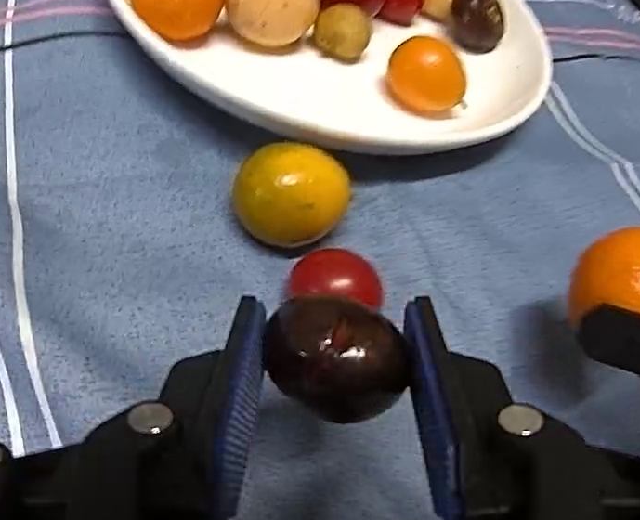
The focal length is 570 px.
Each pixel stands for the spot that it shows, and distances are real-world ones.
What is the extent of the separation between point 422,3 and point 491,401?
0.278 metres

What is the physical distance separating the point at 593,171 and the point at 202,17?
8.69 inches

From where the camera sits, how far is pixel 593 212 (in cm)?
27.1

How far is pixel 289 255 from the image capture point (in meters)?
0.213

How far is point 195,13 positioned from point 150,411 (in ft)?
0.670

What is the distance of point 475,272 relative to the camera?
0.231m

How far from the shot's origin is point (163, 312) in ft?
0.608

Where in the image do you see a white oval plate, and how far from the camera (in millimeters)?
(333, 127), 209 millimeters

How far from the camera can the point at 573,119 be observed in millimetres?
318

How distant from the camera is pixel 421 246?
230 mm

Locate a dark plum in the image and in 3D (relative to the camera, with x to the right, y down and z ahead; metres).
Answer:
[336, 364], at (0.003, 0.020, 0.107)

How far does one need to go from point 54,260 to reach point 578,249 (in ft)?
0.744

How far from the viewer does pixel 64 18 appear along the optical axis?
243mm

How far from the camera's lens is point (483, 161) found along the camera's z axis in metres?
0.267

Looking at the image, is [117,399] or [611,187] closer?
[117,399]

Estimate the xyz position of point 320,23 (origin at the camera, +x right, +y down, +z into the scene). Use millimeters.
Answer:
(0, -116, 265)

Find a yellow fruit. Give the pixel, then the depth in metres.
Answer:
[292,195], 0.193 metres

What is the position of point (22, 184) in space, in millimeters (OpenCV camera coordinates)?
(-115, -26, 198)

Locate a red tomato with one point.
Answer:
(336,276)

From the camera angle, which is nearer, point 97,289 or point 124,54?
point 97,289

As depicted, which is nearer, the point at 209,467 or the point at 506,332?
the point at 209,467
